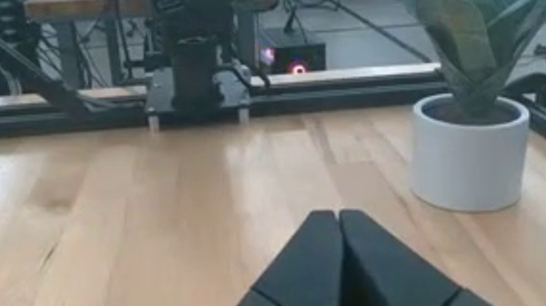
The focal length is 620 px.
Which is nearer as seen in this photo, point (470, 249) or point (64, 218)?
point (470, 249)

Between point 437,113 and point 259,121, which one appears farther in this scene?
point 259,121

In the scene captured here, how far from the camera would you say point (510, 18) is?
44.5cm

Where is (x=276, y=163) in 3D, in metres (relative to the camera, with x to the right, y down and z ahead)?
(0.004, 0.010, 0.619)

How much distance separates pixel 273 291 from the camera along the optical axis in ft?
0.24

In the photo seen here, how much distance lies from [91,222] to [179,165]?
0.422ft

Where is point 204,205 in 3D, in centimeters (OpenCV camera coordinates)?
(-5.9, 4.5, 54.1)

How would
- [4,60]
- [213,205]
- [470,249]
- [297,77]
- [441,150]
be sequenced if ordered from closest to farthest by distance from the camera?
[470,249] → [441,150] → [213,205] → [4,60] → [297,77]

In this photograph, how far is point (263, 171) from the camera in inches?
23.84

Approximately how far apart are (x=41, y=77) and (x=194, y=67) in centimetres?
17.7

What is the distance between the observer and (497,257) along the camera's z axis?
1.446ft

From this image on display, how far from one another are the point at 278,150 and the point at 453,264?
26.1cm

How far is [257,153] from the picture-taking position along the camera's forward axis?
2.111 ft

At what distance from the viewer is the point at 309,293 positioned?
0.07 metres

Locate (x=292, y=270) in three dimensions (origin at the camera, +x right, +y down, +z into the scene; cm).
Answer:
(0.2, 1.5, 7.9)

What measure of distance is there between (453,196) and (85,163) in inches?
14.50

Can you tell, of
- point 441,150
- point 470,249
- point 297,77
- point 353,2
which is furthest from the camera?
point 353,2

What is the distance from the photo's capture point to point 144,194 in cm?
56.8

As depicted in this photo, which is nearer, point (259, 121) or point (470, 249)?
point (470, 249)

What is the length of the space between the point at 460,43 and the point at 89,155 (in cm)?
39.8

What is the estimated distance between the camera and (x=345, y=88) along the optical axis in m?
0.80

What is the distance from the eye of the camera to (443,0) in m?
0.44

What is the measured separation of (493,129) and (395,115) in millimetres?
261
